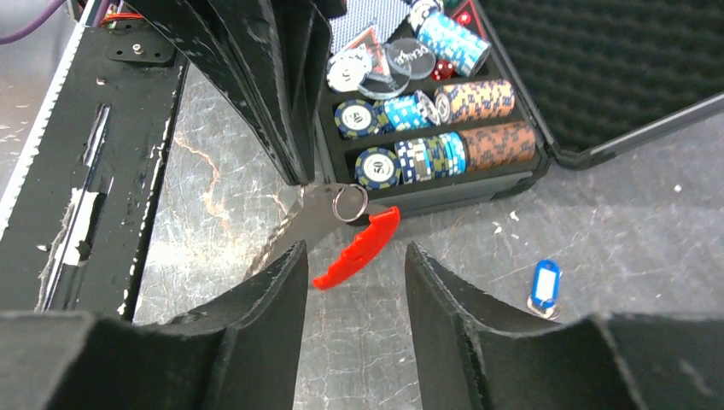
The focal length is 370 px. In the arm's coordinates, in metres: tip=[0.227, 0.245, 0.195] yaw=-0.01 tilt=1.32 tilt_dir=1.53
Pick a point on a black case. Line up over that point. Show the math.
Black case: at (616, 81)
Going straight down, the gripper lands at: (334, 315)
Offset right in the image ≈ 0.258 m
Offset up in the image ≈ 0.204 m
Image right, in the arm's axes = (cos(yaw), sin(yaw)) = (cos(-0.01), sin(-0.01)) = (1.000, -0.010)
Image up, in the arm's axes = (-sin(yaw), cos(yaw)) = (0.010, 1.000)
Move = offset right × image right + offset up × image up = 0.258 × (1.000, -0.010) + 0.204 × (0.010, 1.000) = (0.260, 0.201) m
Goal = tip + move = (0.227, 0.245) + (0.260, 0.201) = (0.487, 0.446) m
Distance to move = √(0.260² + 0.201²) = 0.329 m
Lined up before moving (within 0.02 m)? 0.329 ≥ 0.02, so no
